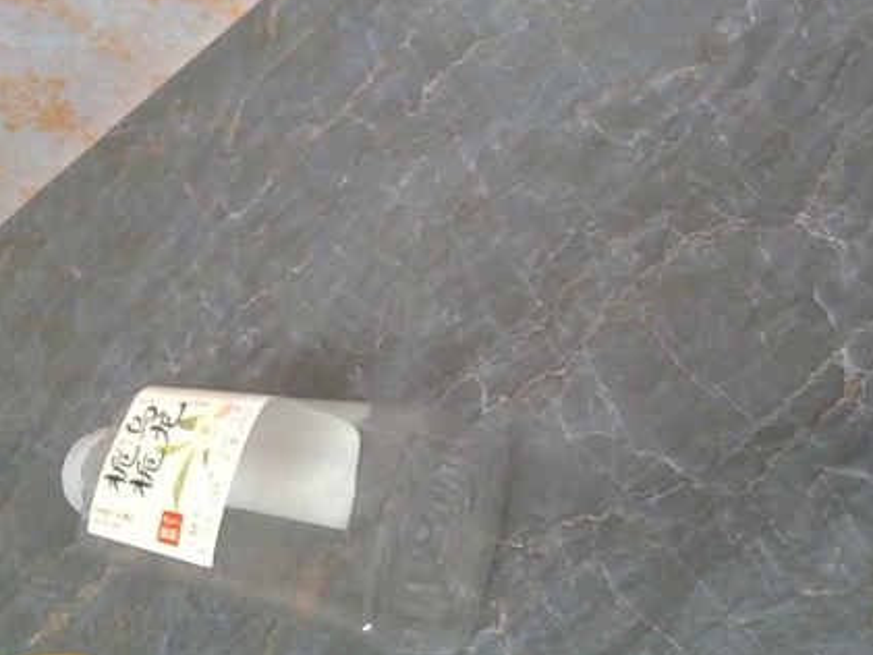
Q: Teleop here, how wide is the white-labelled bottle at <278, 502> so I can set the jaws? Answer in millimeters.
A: Somewhere near 61 millimeters.
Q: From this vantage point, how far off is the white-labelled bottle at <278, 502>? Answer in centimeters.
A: 24.0 centimeters.
